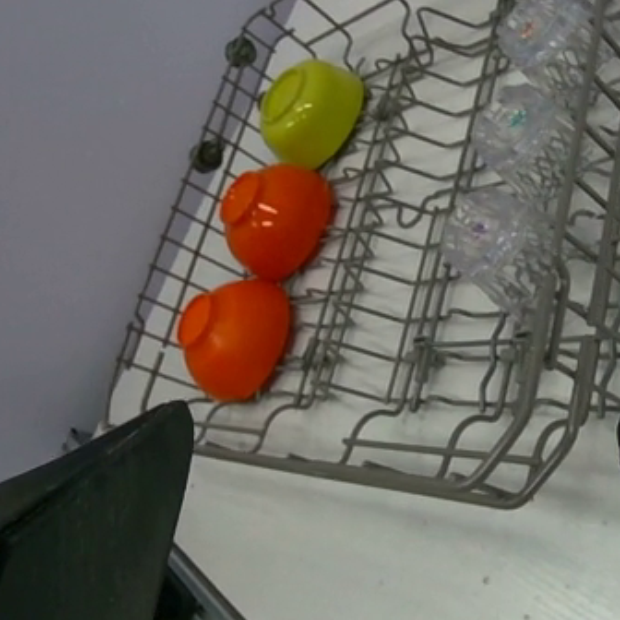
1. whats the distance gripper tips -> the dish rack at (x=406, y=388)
331 mm
